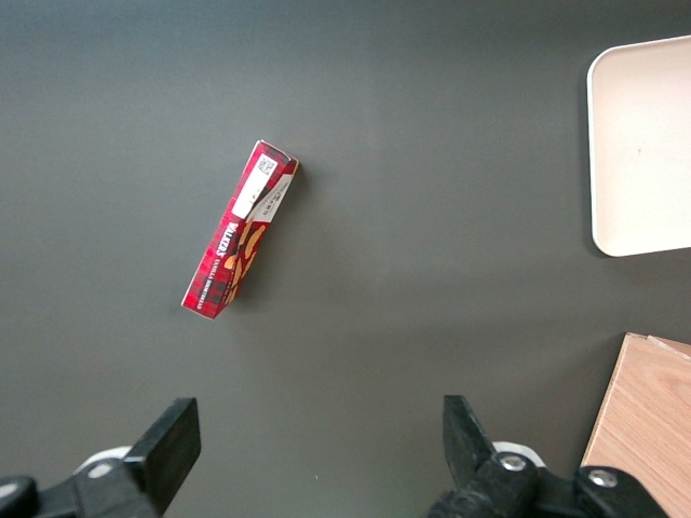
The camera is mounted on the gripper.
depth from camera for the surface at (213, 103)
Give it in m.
0.526m.
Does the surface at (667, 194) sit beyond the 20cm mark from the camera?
Yes.
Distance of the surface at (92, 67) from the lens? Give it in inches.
20.4in.
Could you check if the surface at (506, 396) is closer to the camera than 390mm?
No.
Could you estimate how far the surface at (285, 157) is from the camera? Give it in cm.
45.5cm.
